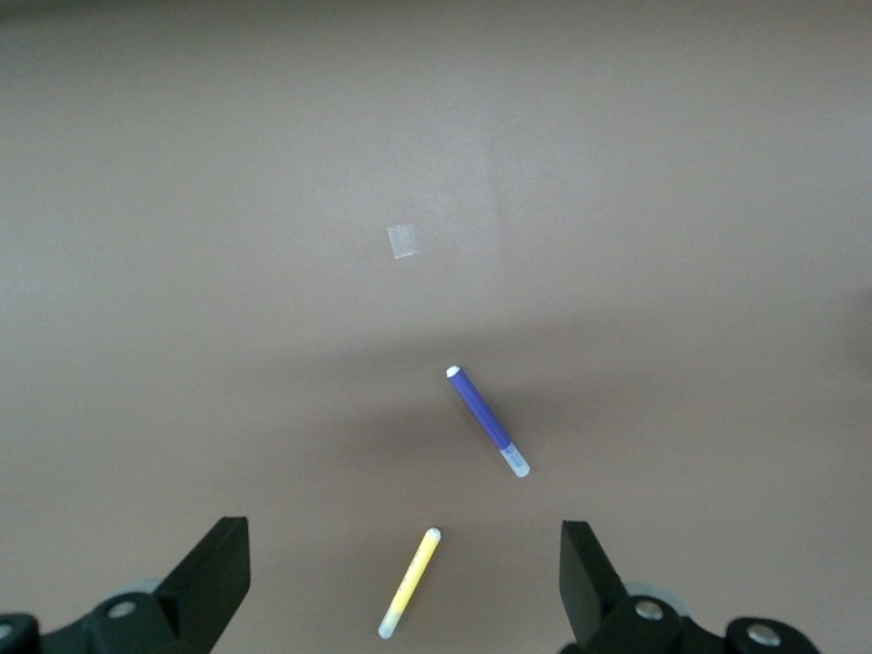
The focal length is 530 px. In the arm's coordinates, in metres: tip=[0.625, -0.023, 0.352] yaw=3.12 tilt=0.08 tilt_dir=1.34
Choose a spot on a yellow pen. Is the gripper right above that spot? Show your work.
Yellow pen: at (409, 582)
Going straight down, the gripper lands at: (435, 335)
Gap right in the image ~ -0.033 m
Gap up in the image ~ -0.256 m
Image right, in the arm's axes = (cos(yaw), sin(yaw)) = (cos(3.12), sin(3.12)) = (-1.000, 0.022)
Image up, in the arm's axes = (-sin(yaw), cos(yaw)) = (-0.022, -1.000)
Move = gap right * image right + gap up * image up = -0.033 * (-1.000, 0.022) + (-0.256) * (-0.022, -1.000) = (0.039, 0.255) m
Target = tip + move = (0.625, -0.023) + (0.039, 0.255) = (0.664, 0.232) m
Length of the move = sqrt(0.039**2 + 0.255**2) = 0.258 m
Lined up (within 0.02 m)? 0.258 >= 0.02, so no
